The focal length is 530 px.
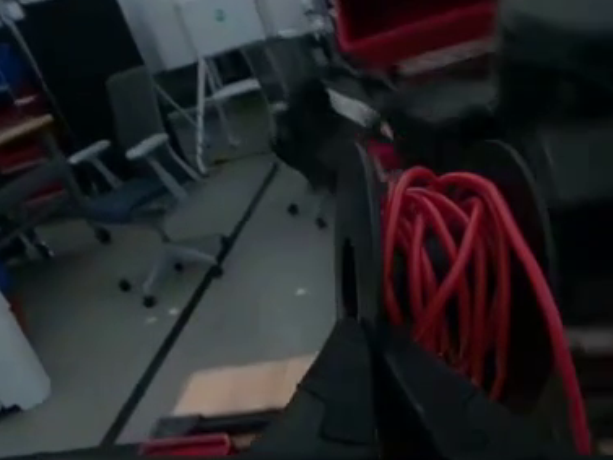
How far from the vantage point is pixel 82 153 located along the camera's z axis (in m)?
3.070

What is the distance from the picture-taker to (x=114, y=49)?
165.73 inches

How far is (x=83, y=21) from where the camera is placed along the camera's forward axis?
4131 mm

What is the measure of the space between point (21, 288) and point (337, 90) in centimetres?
390.2

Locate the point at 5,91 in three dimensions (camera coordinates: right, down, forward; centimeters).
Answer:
(-241.8, -110.8, 438.9)

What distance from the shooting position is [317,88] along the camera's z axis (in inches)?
20.34

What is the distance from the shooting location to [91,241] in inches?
167.58

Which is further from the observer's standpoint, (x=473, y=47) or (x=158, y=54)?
(x=158, y=54)

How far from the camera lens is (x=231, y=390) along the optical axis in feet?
2.291

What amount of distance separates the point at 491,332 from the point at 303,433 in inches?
2.85

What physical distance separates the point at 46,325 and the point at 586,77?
3.369 metres

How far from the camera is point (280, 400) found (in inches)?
25.39

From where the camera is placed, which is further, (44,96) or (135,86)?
(44,96)

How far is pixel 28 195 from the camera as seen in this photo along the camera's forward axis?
3.450 meters

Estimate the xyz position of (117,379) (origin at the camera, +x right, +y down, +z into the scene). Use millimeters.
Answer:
(-844, 673, 2362)

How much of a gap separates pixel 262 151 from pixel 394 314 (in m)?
4.738

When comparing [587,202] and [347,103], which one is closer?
[587,202]

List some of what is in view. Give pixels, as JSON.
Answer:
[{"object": "coiled red wire", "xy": [460, 270]}]
